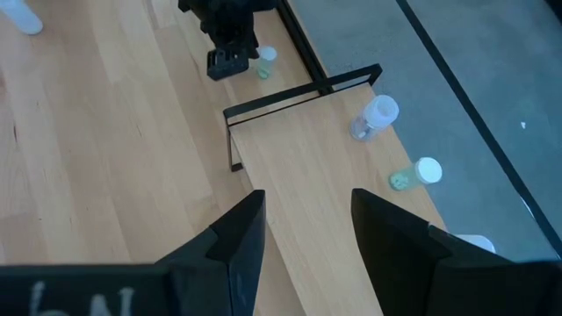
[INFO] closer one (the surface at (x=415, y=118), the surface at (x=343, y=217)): The surface at (x=343, y=217)
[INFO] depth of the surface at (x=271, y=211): 12.2 inches
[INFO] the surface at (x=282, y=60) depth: 21.2 inches
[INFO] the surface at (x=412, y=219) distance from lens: 3.2 inches
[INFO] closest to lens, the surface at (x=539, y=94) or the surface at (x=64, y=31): The surface at (x=64, y=31)
